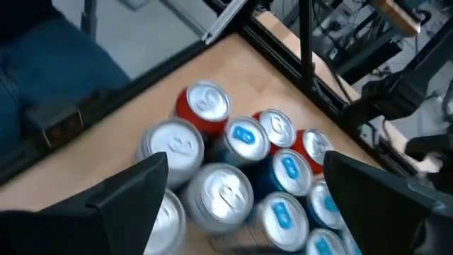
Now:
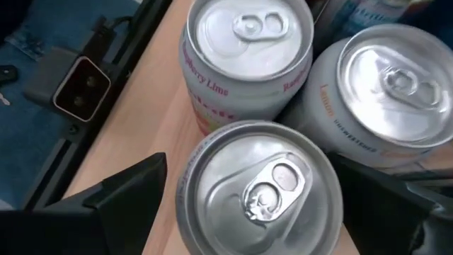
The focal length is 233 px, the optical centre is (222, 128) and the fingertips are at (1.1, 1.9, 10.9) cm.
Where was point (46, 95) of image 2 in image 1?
[41, 124]
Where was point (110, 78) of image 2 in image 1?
[81, 124]
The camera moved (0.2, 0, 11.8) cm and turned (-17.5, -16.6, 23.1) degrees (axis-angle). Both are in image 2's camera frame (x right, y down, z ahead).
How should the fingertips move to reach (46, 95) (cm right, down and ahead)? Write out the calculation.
Same point in image 1: (41, 124)
Lens distortion: small
Corrected for the turn = (41, 124) rotated by (17.5, 16.6, -23.1) degrees = (127, 108)
Shift in x = 127 − 46 = 81 px
Pixels from centre = 127 − 222 = -95 px
Depth = (focal length × move right − pixels from centre × move ahead) / shift = (233 × 0.2 − (-95) × 11.8) / 81 = (46.6 − (-1121)) / 81 = 1167.6 / 81 = 14.4 cm
Right of the camera = (x − centre x) × depth / focal length = (46 − 222) × 14.4 / 233 = -10.9 cm
Down from the camera = (y − centre y) × depth / focal length = (95 − 128) × 14.4 / 233 = -2.0 cm
Offset = (right, down, depth) − fingertips = (-10.9, -2.0, 14.4) − (1.1, 1.9, 10.9) = (-12.0, -3.9, 3.5) cm
Between the fingers? no
